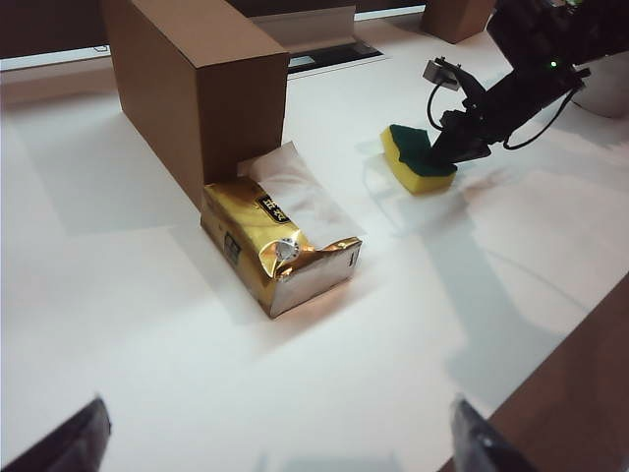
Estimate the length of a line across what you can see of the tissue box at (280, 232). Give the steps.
Physical size ~ 13.9 cm
Edge pixels: (240, 177), (323, 291)
Size in the image = sqrt((323 - 240)**2 + (291 - 177)**2) = 141 px
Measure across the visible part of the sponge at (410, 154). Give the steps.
Physical size ~ 11.1 cm
Edge pixels: (387, 127), (440, 188)
Size in the image = sqrt((440 - 387)**2 + (188 - 127)**2) = 81 px
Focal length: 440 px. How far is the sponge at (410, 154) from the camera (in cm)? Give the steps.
Distance = focal length * physical size / size in the image = 440 * 11.1 / 81 = 60.3 cm
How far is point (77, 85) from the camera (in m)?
0.614
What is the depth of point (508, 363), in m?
0.417
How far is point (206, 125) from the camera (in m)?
0.397
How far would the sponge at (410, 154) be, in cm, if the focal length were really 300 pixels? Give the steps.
Distance = focal length * physical size / size in the image = 300 * 11.1 / 81 = 41.1 cm
